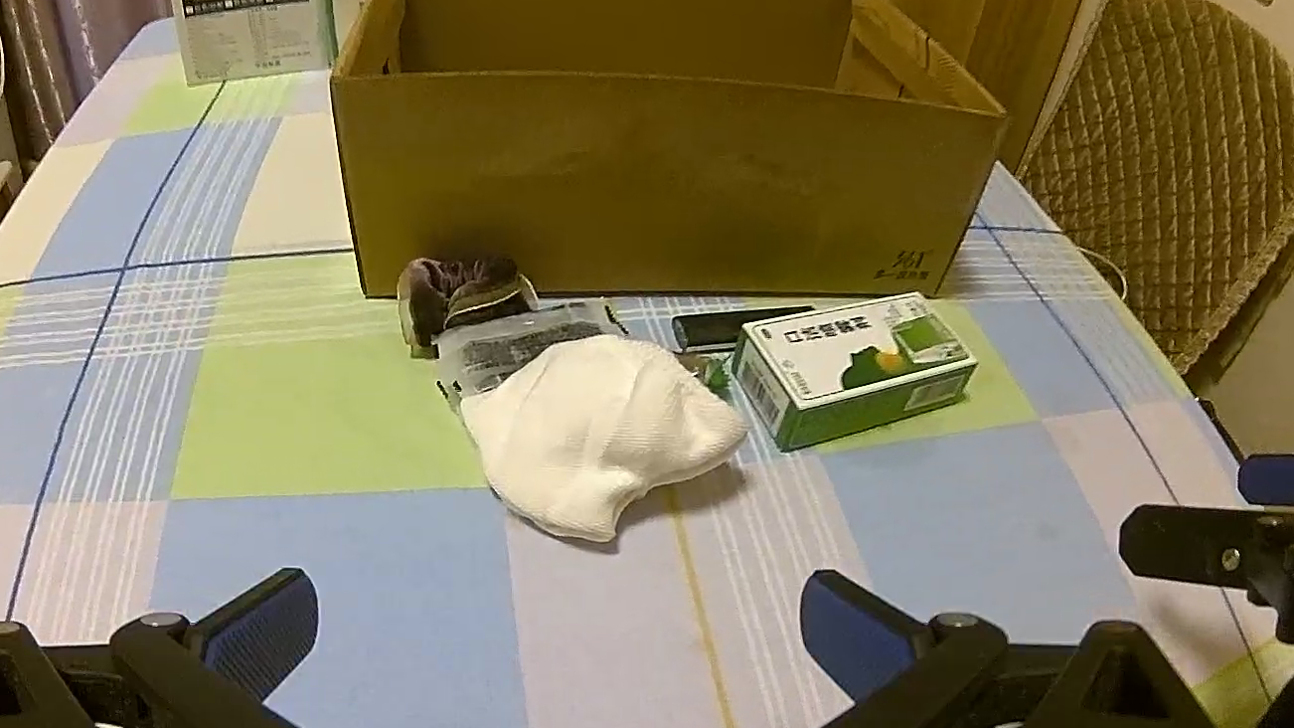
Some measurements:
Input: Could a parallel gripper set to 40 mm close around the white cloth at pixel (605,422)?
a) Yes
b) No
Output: b
